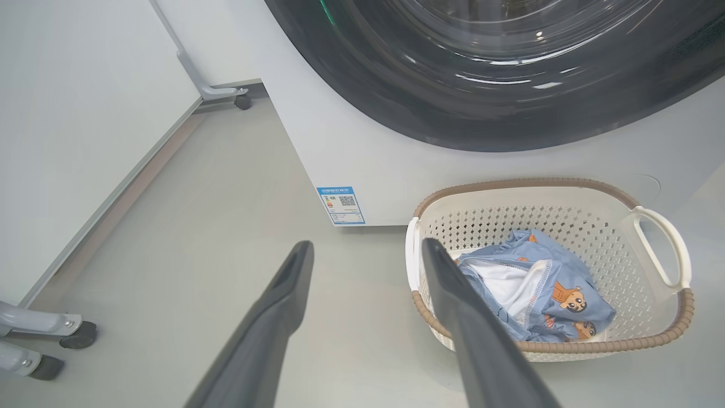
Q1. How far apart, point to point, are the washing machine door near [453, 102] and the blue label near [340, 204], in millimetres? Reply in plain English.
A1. Straight-line distance, the washing machine door near [453, 102] to the blue label near [340, 204]: 272 mm.

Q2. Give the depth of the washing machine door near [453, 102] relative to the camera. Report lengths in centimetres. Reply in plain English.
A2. Relative to the camera, the washing machine door near [453, 102] sits at a depth of 28.7 cm.

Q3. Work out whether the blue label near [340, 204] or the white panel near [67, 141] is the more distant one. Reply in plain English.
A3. From the camera's viewpoint, the farther of the blue label near [340, 204] and the white panel near [67, 141] is the white panel.

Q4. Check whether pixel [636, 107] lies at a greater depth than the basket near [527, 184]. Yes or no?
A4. No

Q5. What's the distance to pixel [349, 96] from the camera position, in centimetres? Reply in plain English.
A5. Pixel [349, 96] has a depth from the camera of 28.9 cm.

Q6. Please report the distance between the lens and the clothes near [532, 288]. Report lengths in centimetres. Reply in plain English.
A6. In camera coordinates, the clothes near [532, 288] has a depth of 31.3 cm.

